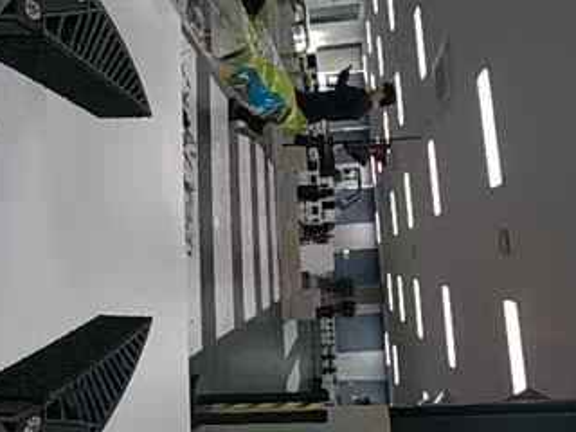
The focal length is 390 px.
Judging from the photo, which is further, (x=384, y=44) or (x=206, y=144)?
(x=384, y=44)

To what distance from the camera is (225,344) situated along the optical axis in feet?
10.983

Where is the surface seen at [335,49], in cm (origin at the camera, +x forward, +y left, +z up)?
(994.7, -122.0, 426.5)

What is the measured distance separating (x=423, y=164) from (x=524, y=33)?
392.3cm

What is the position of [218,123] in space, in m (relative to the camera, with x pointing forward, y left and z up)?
(3.569, 0.632, 0.847)

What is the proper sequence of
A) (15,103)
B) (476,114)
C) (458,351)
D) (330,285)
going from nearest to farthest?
(15,103), (476,114), (458,351), (330,285)

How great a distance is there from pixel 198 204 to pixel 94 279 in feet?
8.353

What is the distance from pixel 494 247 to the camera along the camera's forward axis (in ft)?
13.747

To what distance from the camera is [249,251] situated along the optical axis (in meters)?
4.441

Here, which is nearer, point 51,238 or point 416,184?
point 51,238

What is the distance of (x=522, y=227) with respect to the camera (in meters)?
3.522

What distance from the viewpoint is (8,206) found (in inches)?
12.64

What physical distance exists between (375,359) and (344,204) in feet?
14.184

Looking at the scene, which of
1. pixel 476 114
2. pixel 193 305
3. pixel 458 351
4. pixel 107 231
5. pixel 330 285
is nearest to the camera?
pixel 107 231

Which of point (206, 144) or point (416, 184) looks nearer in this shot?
point (206, 144)

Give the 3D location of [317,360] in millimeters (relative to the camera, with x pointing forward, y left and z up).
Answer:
(11031, -838, -4093)

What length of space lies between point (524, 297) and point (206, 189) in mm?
3026

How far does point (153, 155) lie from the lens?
58.6 cm

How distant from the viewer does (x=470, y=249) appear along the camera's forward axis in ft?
16.137

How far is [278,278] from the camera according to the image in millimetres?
6408

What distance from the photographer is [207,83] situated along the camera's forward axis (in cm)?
331.9

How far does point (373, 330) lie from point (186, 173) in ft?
30.493

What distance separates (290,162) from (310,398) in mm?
5012
